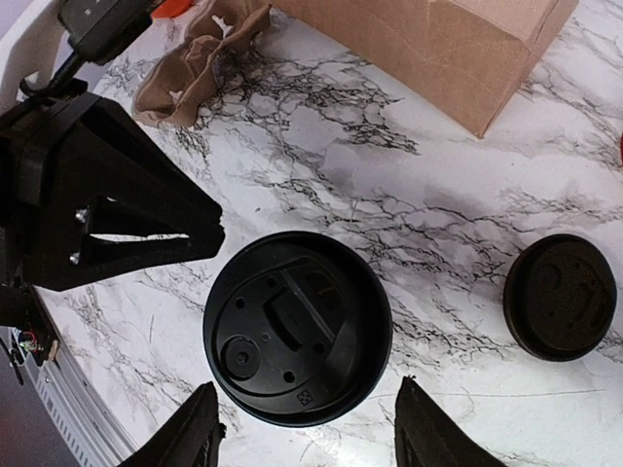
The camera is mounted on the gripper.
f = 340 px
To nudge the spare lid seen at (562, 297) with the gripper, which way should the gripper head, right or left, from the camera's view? Right.
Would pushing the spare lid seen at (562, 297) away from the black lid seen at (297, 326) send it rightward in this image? Yes.
